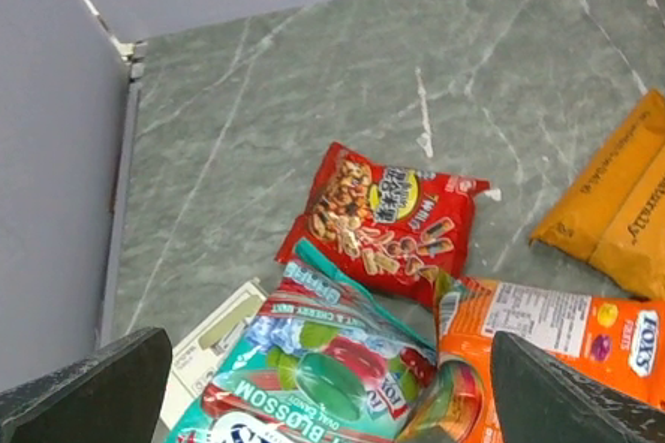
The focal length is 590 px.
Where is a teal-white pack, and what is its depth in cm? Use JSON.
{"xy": [286, 439], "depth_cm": 36.3}
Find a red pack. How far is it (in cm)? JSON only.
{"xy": [393, 225], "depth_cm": 44.3}
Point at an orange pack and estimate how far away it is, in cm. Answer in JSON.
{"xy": [626, 344], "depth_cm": 35.1}
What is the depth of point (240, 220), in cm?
50.5
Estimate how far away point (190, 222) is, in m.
0.513
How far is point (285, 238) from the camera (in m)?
0.477
